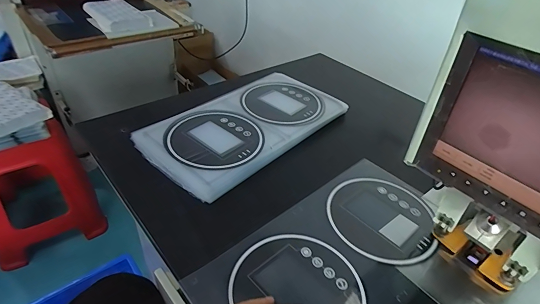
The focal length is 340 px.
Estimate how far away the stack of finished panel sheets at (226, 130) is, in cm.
67.4
